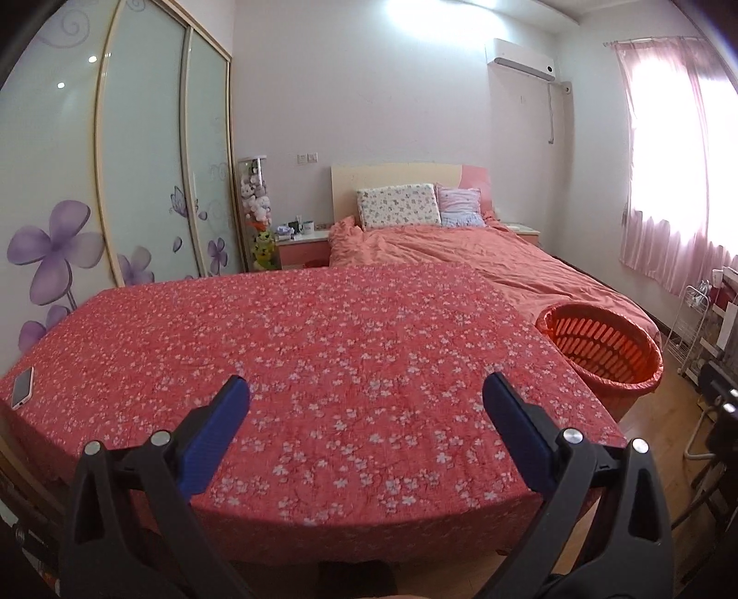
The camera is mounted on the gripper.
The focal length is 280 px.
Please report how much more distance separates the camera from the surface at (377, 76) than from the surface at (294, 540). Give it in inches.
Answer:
The surface at (377, 76) sits 67.2 inches further back.
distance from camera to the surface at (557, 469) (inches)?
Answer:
About 2.2 inches from the camera.
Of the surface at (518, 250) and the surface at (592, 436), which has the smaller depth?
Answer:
The surface at (592, 436) is the nearer one.
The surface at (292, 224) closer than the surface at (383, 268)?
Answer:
no
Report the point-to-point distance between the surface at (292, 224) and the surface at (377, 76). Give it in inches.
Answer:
Straight line: 60.1 inches.
